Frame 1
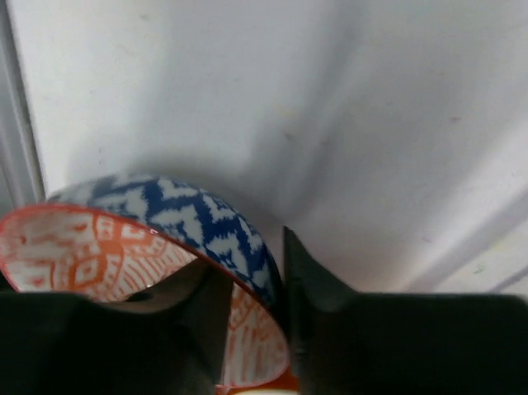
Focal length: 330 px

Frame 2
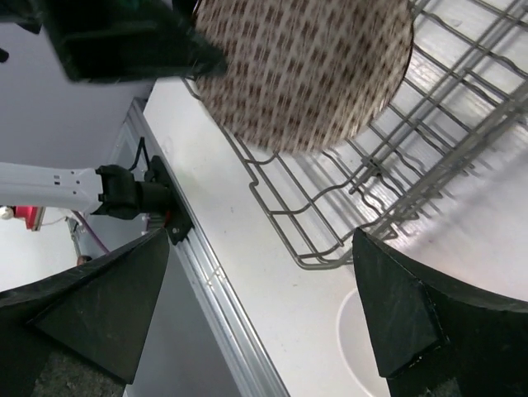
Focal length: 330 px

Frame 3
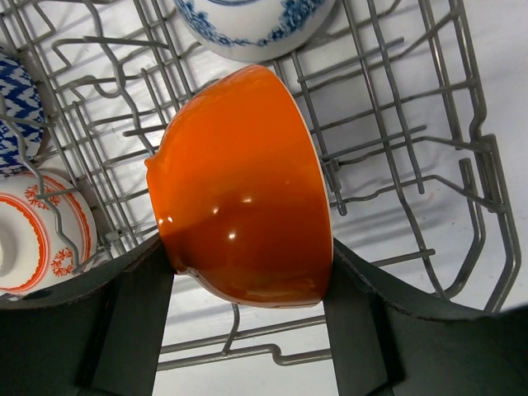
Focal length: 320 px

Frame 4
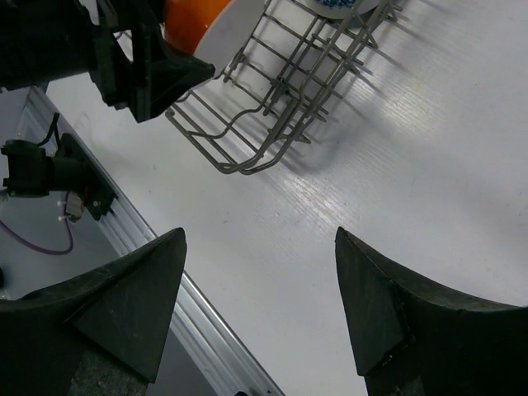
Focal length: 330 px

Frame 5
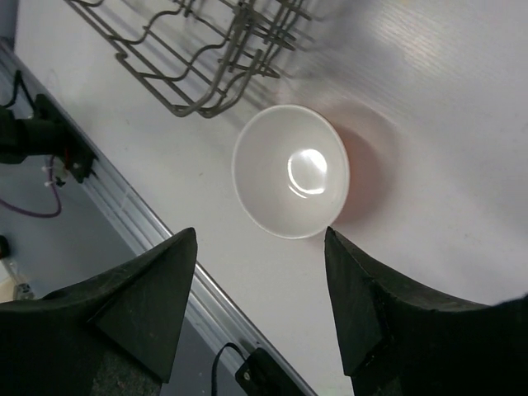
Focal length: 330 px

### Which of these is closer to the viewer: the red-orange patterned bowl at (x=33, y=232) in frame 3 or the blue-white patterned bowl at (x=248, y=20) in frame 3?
the blue-white patterned bowl

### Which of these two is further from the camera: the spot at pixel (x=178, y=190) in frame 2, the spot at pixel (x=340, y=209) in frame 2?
the spot at pixel (x=178, y=190) in frame 2

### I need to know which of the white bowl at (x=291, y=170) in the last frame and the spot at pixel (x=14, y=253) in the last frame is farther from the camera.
the spot at pixel (x=14, y=253) in the last frame

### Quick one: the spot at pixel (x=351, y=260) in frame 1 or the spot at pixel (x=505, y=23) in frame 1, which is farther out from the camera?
the spot at pixel (x=351, y=260) in frame 1

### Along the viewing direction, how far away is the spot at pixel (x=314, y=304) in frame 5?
13.9 in

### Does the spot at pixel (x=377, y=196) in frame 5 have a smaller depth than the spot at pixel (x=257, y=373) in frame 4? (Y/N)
Y

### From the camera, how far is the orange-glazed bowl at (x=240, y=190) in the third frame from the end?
4.2 in

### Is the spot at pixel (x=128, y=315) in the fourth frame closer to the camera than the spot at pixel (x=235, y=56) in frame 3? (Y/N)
Y

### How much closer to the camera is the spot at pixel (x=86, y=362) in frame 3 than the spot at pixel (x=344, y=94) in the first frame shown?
1.5 in

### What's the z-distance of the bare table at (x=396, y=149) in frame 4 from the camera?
12.8 in

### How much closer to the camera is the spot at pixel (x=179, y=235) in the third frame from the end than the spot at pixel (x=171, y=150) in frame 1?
0.9 in

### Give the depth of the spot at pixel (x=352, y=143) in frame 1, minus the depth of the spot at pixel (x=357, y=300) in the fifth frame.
1.2 in

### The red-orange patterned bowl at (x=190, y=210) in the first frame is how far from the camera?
4.0 in

